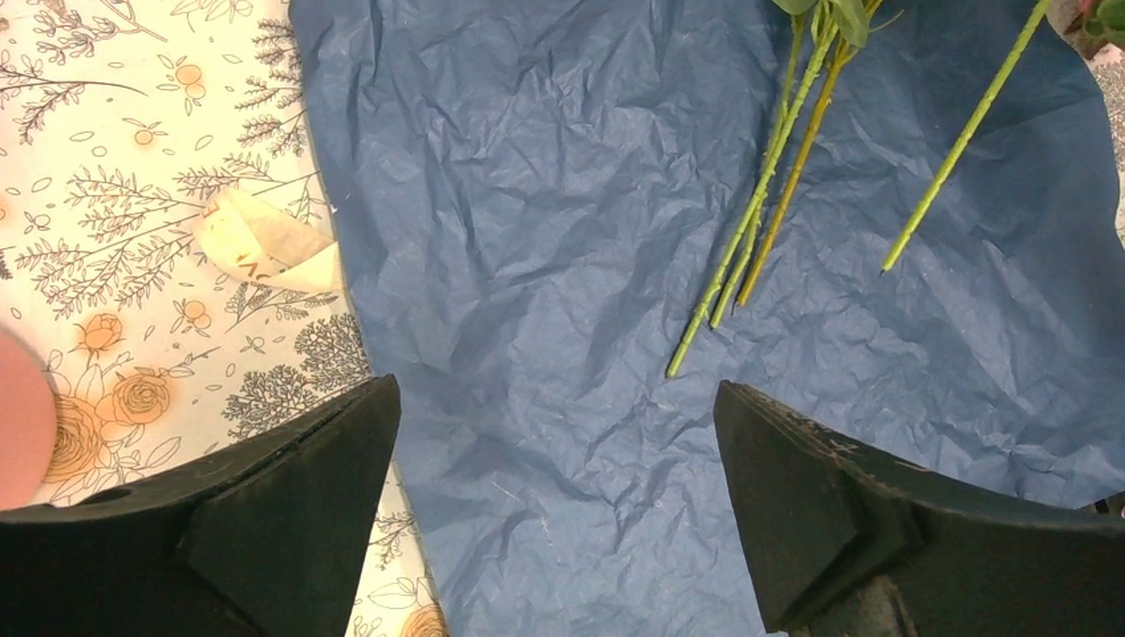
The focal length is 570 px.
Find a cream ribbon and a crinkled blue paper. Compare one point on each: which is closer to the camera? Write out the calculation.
Cream ribbon: at (267, 251), depth ~ 30.7 cm
Crinkled blue paper: at (540, 129), depth ~ 34.1 cm
Comparison: 30.7 < 34.1
Closer to the camera: cream ribbon
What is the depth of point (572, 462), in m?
0.330
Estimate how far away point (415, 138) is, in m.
0.318
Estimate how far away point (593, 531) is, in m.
0.327
